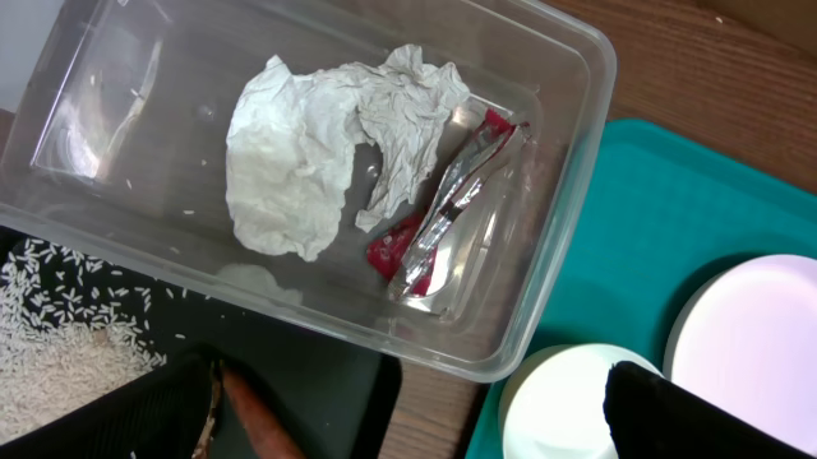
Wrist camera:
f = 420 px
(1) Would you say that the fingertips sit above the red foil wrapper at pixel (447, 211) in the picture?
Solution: no
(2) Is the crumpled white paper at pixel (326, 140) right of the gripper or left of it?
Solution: left
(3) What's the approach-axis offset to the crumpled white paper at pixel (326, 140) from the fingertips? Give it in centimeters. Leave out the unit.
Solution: 19.5
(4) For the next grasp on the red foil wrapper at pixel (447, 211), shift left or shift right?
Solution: right
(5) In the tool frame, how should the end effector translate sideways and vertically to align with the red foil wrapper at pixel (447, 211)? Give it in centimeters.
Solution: right by 2.5, then down by 3.5
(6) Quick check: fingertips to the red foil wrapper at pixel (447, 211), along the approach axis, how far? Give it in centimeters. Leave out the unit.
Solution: 17.8
